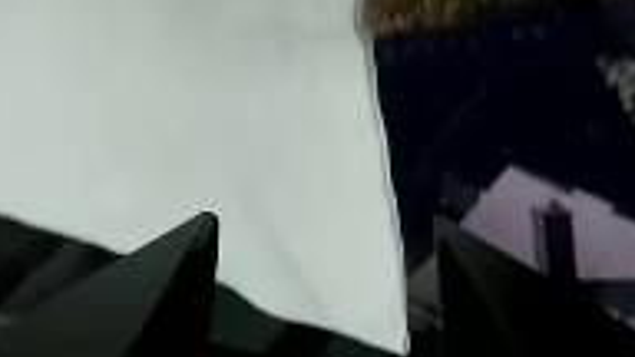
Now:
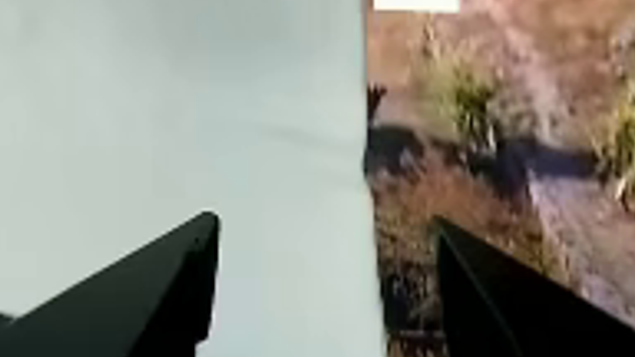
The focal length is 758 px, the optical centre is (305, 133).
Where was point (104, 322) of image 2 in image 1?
on the gripper
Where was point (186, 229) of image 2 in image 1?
on the gripper
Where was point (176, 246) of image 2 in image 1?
on the gripper
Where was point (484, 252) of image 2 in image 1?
on the gripper
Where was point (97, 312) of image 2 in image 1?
on the gripper
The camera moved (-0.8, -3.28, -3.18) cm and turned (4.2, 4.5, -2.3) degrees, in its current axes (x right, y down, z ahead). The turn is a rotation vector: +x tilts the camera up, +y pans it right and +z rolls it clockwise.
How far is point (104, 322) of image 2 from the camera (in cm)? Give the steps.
Same point in image 1: it moves with the camera, so can't triangulate
Depth ≈ 11.0 cm
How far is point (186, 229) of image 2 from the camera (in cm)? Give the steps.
Same point in image 1: it moves with the camera, so can't triangulate
Depth ≈ 15.3 cm
